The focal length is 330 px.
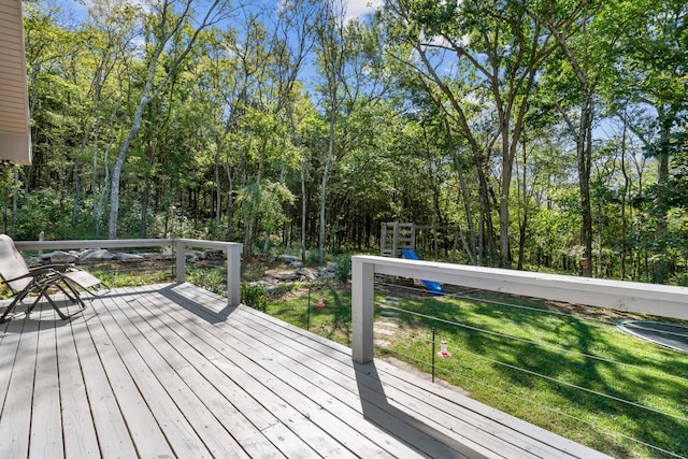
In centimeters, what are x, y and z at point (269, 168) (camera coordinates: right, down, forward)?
(-300, -246, 1309)

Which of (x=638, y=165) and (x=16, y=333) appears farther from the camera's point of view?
(x=638, y=165)

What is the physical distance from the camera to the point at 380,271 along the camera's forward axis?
7.43ft

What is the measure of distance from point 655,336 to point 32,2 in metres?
16.6

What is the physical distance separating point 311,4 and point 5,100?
9116mm

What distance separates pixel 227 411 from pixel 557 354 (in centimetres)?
420

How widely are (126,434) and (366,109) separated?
1226cm

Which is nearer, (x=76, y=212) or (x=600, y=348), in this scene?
(x=600, y=348)

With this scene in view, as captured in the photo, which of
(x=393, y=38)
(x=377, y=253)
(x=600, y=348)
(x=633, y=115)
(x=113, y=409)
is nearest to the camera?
(x=113, y=409)

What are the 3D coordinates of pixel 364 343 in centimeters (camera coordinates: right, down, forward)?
(15, 84, 240)

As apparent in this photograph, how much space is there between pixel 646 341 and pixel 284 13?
41.6ft

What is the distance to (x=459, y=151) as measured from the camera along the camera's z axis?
11.4 metres

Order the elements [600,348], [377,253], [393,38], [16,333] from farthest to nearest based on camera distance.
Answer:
1. [377,253]
2. [393,38]
3. [600,348]
4. [16,333]

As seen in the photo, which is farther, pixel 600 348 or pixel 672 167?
pixel 672 167

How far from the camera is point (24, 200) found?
12.2m

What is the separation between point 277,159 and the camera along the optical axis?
1113 centimetres

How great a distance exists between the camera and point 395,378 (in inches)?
85.0

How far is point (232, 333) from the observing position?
9.98 feet

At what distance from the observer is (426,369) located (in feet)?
11.6

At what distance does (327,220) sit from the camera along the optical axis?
17688 mm

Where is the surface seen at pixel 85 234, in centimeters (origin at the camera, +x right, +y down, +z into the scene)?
(-980, 20, 1238)

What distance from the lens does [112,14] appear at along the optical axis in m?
11.1

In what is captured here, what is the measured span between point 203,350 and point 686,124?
9.12 m
